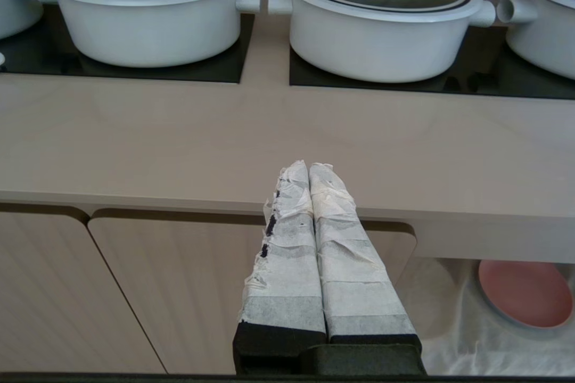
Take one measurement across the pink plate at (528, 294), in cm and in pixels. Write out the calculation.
Real span: about 19.5 cm
Edges: (483, 293), (572, 296)
Apparent span = sqrt((572 - 483)^2 + (296 - 293)^2) = 89 px
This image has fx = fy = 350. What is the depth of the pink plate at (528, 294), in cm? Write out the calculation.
Distance from the camera = focal length * real span / apparent span = 350 * 19.5 / 89 = 76.7 cm
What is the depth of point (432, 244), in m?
0.401
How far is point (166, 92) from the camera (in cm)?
49.2
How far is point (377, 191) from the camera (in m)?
0.377
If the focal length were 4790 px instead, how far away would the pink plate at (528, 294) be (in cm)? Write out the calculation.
Distance from the camera = focal length * real span / apparent span = 4790 * 19.5 / 89 = 1049.5 cm
